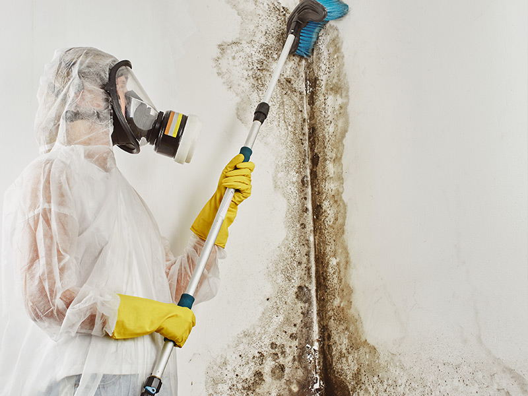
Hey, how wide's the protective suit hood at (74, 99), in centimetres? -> 21cm
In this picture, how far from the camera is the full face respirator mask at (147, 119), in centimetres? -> 149cm
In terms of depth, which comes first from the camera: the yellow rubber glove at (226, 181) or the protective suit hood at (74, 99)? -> the protective suit hood
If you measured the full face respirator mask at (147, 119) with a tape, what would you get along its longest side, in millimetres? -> 259mm
